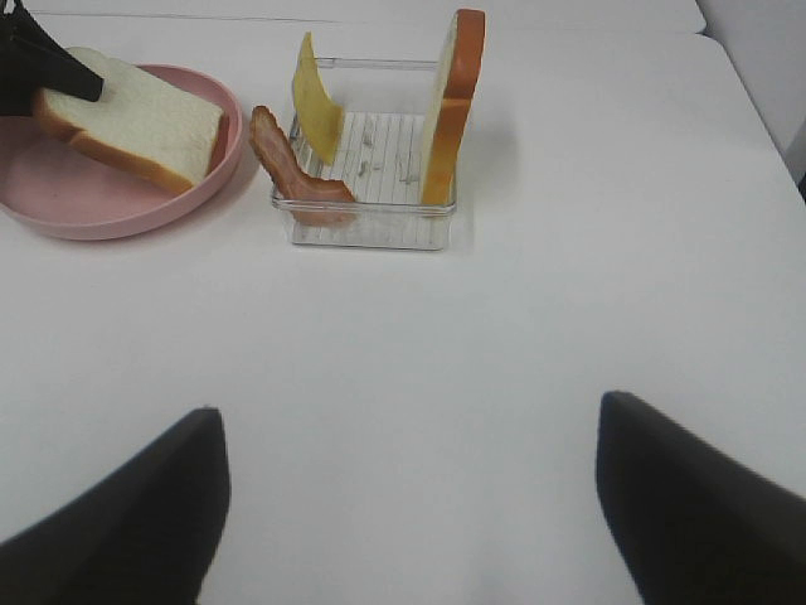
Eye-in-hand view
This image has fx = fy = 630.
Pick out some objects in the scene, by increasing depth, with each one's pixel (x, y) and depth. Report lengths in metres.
- brown bacon strip: [270, 144]; 0.437 m
- pink plate: [45, 184]; 0.514 m
- yellow cheese slice: [320, 119]; 0.534 m

